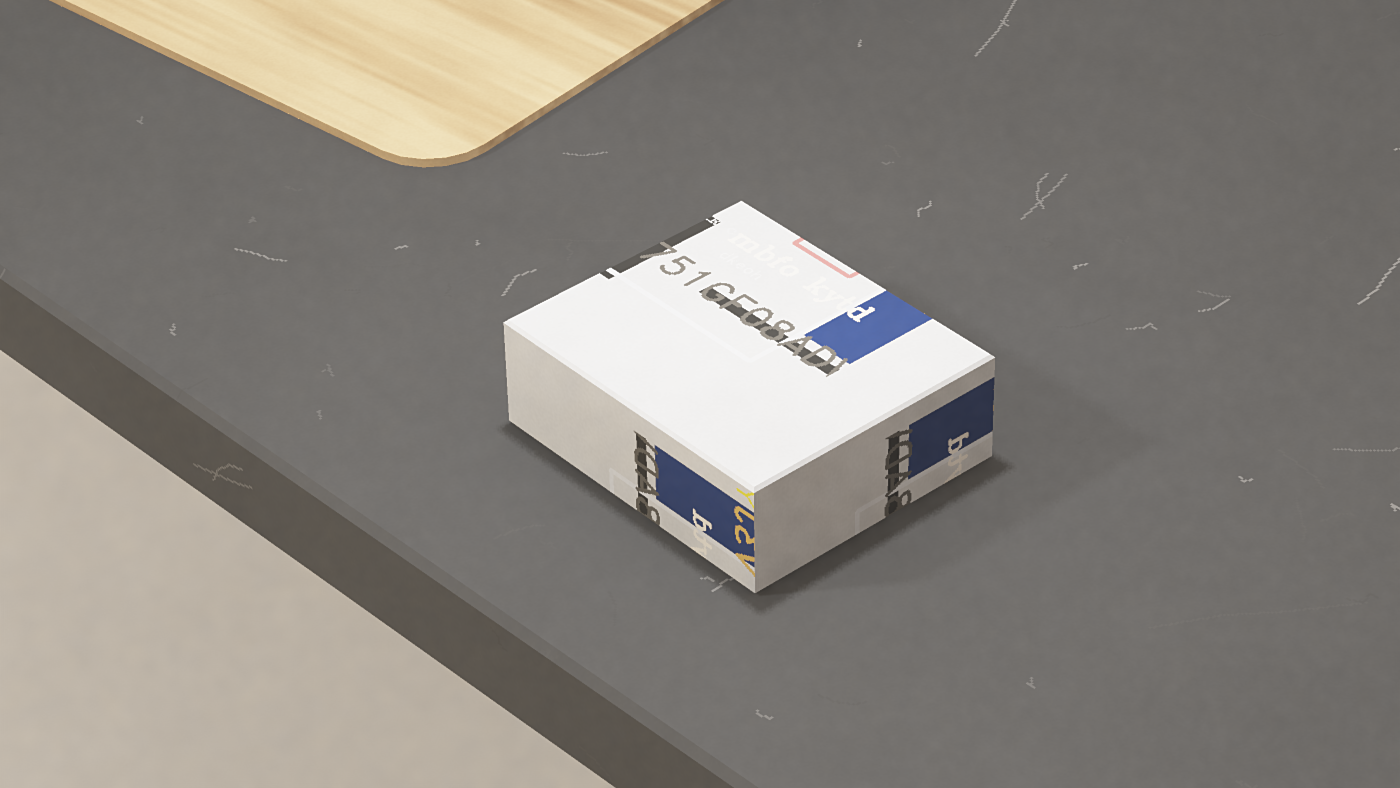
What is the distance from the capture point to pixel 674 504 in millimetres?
855

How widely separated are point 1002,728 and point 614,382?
0.12m

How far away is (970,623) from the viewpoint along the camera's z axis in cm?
83.7

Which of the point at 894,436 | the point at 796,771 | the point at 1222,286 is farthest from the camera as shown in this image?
the point at 1222,286

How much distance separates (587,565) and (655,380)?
42 millimetres

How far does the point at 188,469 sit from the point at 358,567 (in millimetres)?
62

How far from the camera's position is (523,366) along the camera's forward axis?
34.65 inches

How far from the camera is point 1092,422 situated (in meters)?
0.89

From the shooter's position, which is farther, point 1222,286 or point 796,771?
point 1222,286

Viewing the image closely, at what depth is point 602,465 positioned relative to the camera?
872 mm

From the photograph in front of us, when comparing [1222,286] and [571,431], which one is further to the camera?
[1222,286]

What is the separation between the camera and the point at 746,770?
80.2cm

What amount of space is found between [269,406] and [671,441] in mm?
108

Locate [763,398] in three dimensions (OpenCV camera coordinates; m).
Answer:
(0.014, 0.001, 0.854)

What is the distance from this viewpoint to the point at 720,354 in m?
0.87

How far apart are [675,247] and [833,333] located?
4.9 cm

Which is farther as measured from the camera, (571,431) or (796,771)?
(571,431)

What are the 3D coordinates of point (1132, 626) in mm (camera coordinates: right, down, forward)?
(91, 49, 835)

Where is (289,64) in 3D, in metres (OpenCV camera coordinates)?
(-0.104, -0.084, 1.014)

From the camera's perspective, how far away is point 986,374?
86.6cm

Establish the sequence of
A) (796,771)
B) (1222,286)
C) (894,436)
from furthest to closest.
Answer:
(1222,286), (894,436), (796,771)

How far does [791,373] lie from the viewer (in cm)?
86.1

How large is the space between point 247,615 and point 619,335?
3.213 feet
